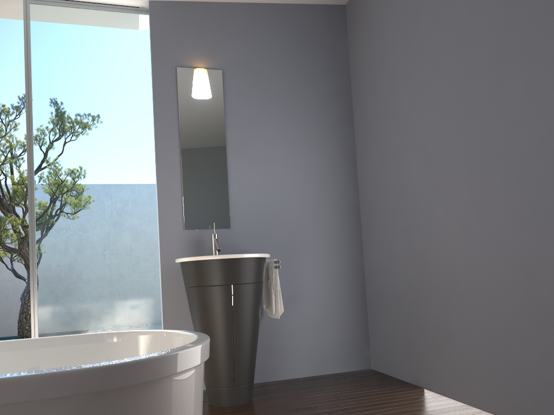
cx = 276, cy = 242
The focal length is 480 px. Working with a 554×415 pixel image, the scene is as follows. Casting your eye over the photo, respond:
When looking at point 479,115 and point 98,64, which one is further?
point 98,64

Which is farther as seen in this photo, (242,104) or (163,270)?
(242,104)

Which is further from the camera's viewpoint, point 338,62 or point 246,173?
point 338,62

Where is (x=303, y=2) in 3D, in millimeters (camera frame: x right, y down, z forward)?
(223, -2031, 4058)

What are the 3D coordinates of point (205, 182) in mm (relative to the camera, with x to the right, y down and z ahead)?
(-554, -463, 3700)

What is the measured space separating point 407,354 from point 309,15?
9.49 ft

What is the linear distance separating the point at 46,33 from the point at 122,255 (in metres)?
1.75

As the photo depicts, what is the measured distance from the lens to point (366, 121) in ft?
12.8

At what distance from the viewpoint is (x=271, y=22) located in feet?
13.1

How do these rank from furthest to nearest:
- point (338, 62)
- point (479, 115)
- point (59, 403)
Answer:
point (338, 62) > point (479, 115) > point (59, 403)

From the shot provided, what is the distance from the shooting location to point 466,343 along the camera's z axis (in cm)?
282

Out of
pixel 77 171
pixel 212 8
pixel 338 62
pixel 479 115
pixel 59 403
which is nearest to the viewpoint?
pixel 59 403

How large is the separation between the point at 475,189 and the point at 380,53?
1519mm

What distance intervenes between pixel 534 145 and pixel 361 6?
7.36ft

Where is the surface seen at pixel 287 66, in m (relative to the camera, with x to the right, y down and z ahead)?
(0.09, -1.46, 3.99)

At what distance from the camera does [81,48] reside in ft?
11.9

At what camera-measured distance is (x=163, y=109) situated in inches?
144

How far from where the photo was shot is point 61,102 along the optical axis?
141 inches

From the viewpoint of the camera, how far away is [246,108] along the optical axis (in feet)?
12.6

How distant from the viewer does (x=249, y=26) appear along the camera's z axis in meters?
3.92

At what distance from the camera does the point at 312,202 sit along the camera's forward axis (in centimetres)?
395

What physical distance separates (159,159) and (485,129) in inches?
89.4

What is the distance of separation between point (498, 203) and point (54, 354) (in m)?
2.25
